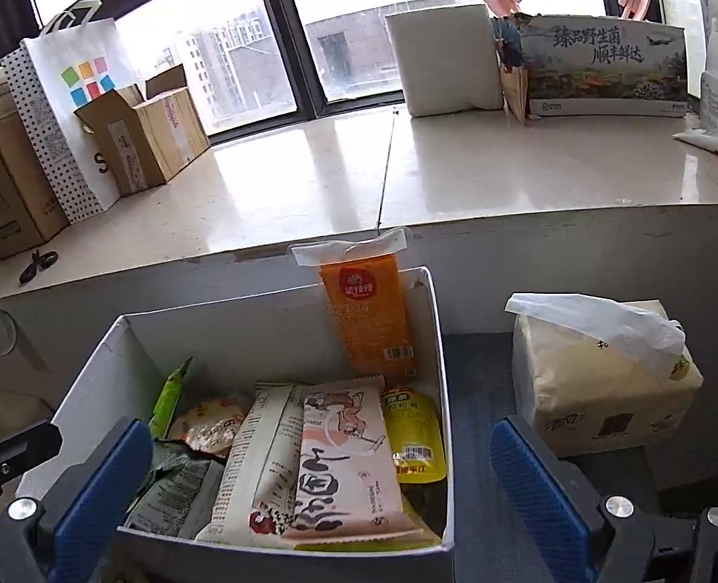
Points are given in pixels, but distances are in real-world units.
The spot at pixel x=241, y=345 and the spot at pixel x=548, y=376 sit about 25.4 centimeters from each other.
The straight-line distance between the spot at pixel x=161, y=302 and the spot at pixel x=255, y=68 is 63.0 centimeters.
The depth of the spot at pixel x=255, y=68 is 79.7 centimeters.
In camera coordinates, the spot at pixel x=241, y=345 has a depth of 35.3 centimeters.
